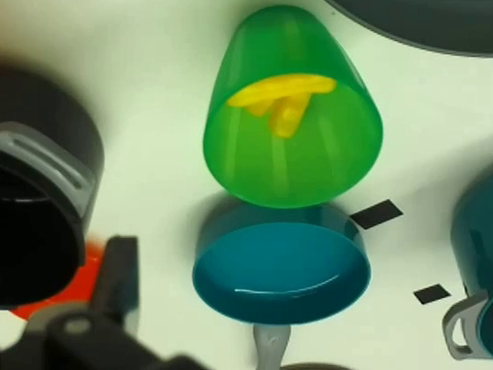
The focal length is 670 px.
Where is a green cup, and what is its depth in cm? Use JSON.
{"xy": [287, 173], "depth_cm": 33.4}
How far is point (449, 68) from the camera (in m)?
0.359
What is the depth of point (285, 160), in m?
0.338
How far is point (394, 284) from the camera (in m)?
0.486
